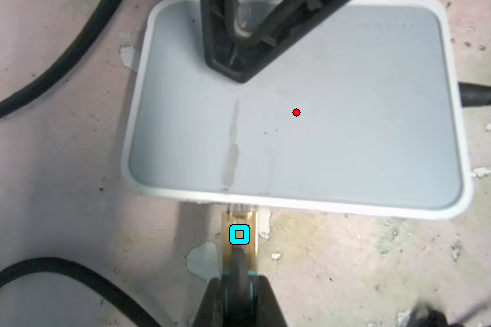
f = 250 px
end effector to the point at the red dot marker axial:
2.8 cm
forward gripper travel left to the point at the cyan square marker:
0.7 cm
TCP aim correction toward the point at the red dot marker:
right 2.3 cm, up 5.3 cm
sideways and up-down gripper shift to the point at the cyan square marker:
right 0.2 cm, up 1.8 cm
